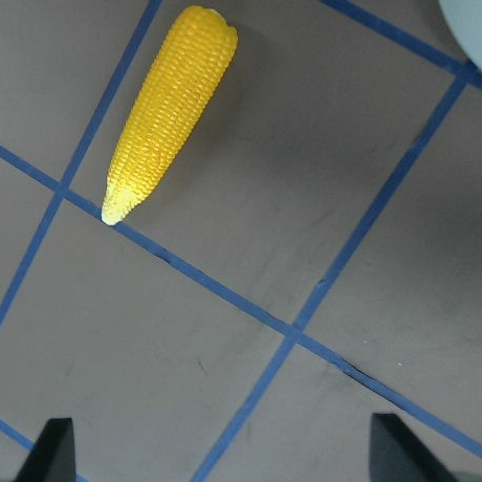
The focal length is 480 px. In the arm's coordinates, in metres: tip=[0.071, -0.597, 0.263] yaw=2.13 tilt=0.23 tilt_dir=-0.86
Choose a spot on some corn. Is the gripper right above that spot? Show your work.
Corn: pixel (196, 51)
Where the gripper would land: (263, 279)
Offset right in the image ≈ -0.047 m
Offset up in the image ≈ 0.176 m
Image right, in the arm's axes = (cos(yaw), sin(yaw)) = (cos(2.13), sin(2.13)) = (-0.531, 0.848)
Image up, in the arm's axes = (-sin(yaw), cos(yaw)) = (-0.848, -0.531)
Move = offset right · image right + offset up · image up = -0.047 · (-0.531, 0.848) + 0.176 · (-0.848, -0.531) = (-0.124, -0.133) m
Goal = tip + move = (0.071, -0.597) + (-0.124, -0.133) = (-0.053, -0.730) m
Distance to move = √((-0.124)² + (-0.133)²) = 0.182 m
Lined up (within 0.02 m)? 0.182 ≥ 0.02, so no
